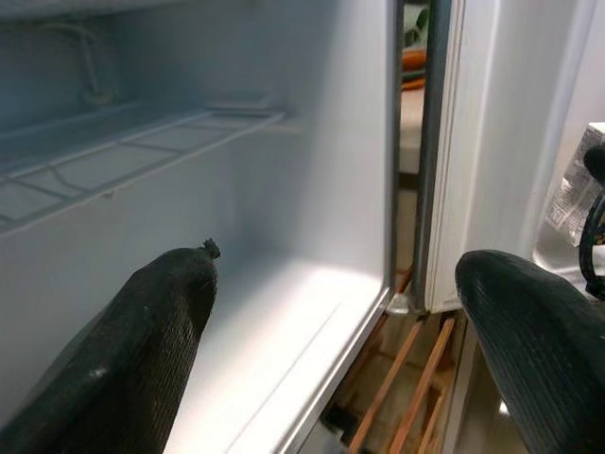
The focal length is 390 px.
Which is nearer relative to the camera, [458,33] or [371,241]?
[458,33]

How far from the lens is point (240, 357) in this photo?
1.157ft

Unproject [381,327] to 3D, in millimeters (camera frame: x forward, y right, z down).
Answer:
(428, 84, 112)

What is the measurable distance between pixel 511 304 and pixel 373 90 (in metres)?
0.287

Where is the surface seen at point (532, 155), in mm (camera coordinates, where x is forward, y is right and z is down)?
(300, 178, -56)

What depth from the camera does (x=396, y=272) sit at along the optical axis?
0.424m

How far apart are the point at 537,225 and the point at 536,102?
0.330 ft

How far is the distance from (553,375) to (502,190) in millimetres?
290

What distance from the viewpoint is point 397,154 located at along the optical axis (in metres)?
0.354

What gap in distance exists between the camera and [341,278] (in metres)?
0.438

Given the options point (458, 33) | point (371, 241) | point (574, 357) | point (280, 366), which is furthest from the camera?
point (371, 241)

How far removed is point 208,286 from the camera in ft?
0.298

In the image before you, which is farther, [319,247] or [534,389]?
[319,247]

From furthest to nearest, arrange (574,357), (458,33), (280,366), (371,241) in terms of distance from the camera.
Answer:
(371,241) > (280,366) > (458,33) > (574,357)

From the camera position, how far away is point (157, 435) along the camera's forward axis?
0.069m

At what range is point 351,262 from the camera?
1.418ft

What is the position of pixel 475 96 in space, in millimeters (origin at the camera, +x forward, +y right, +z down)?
(300, 133, -103)

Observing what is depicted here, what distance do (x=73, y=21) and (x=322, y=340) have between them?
1.368 ft

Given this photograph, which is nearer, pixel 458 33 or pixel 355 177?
pixel 458 33

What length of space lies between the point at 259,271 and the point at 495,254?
1.271 feet

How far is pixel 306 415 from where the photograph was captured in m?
0.300

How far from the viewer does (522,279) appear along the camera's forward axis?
3.07 inches

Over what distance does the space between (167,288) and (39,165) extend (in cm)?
28.8
